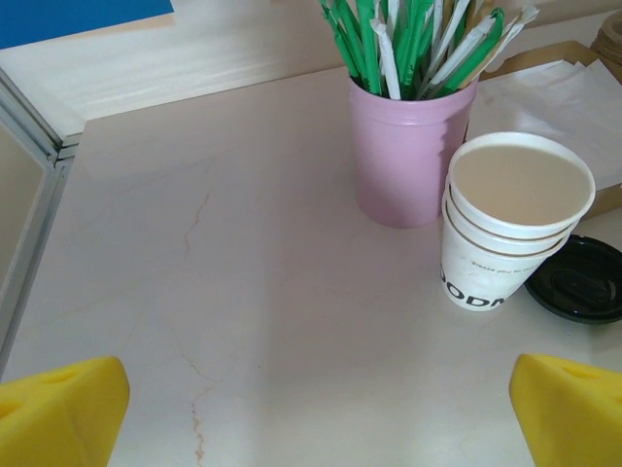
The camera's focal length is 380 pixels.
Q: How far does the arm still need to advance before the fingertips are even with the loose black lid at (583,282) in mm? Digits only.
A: 220
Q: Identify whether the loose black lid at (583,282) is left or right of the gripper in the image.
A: right
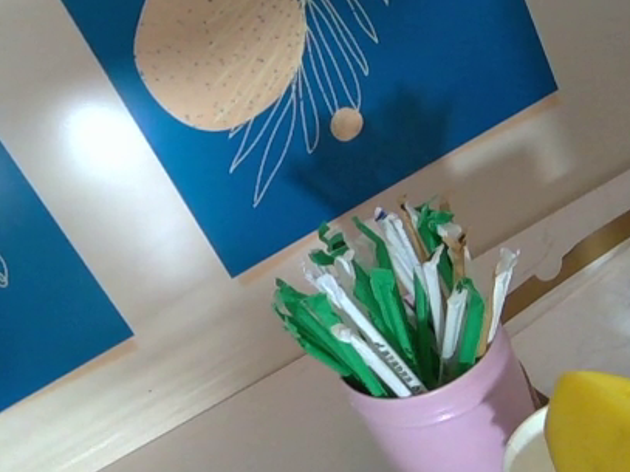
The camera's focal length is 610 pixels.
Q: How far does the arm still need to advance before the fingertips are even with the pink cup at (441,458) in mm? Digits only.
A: 185
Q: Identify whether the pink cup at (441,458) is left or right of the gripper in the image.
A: right
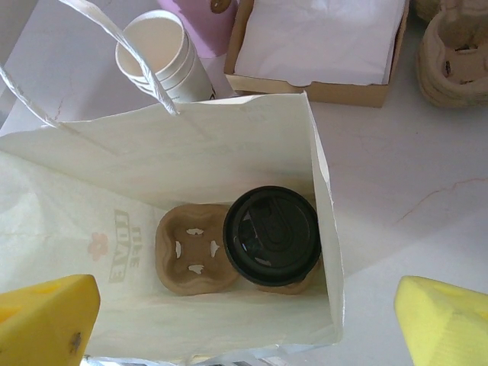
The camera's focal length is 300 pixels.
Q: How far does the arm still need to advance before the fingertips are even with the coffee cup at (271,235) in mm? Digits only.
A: 139
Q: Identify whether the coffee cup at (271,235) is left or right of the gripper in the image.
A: right
